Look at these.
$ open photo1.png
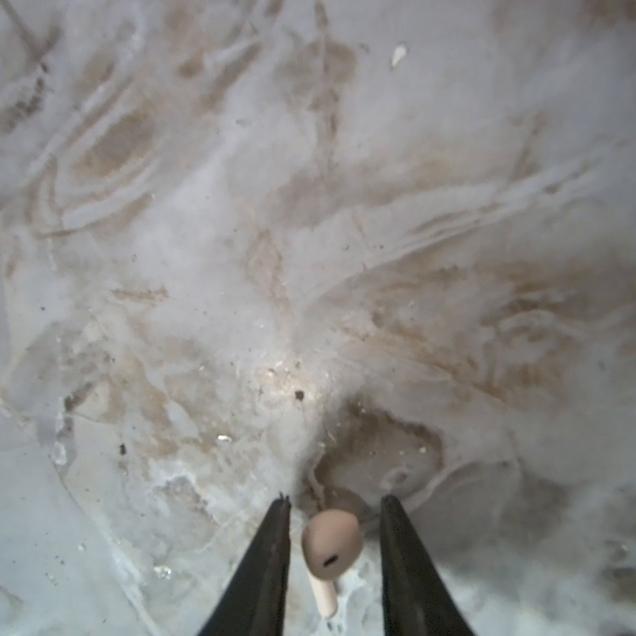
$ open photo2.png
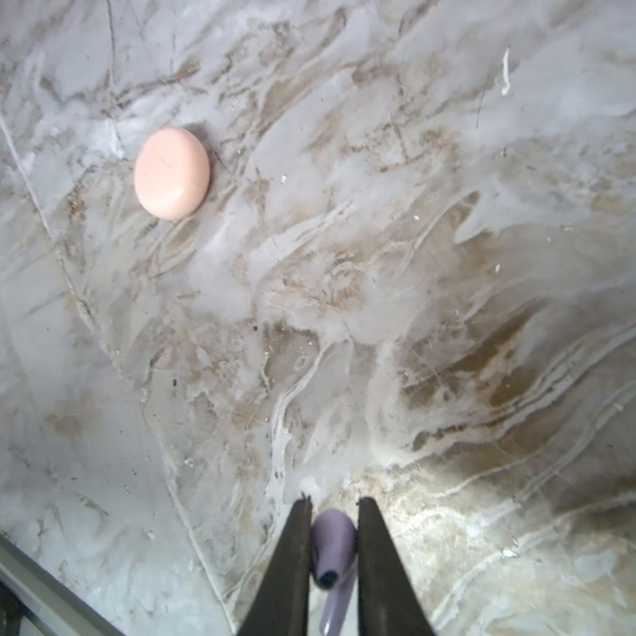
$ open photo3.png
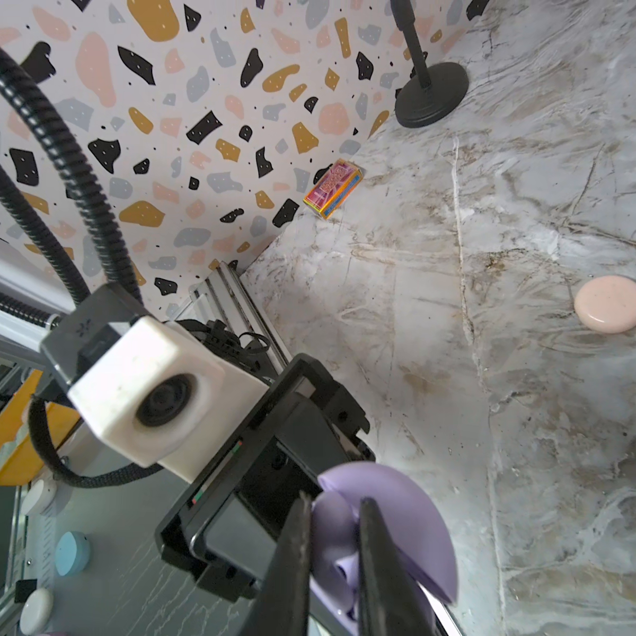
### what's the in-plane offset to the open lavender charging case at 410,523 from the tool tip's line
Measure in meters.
right 0.022 m and down 0.006 m

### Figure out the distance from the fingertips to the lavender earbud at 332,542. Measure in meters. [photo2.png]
0.008 m

